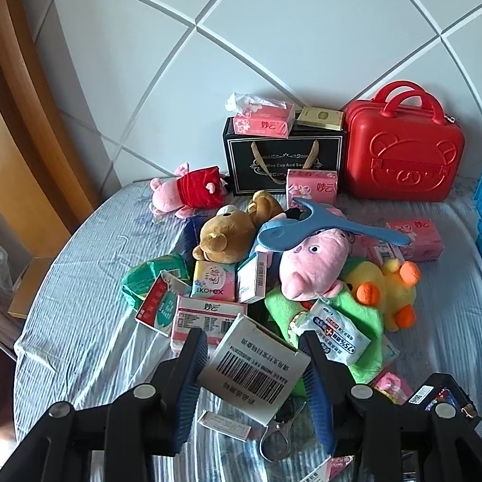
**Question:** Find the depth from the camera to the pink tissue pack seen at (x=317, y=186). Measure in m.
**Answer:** Estimated at 0.622 m.

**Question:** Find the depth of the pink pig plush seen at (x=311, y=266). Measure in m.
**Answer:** Estimated at 0.393 m.

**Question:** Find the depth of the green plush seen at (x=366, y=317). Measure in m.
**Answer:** Estimated at 0.406 m.

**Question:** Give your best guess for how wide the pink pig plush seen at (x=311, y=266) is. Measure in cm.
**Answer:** About 9.7 cm, judging by the image.

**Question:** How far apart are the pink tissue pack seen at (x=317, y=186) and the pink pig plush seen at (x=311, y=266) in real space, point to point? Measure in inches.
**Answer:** Somewhere around 11.7 in.

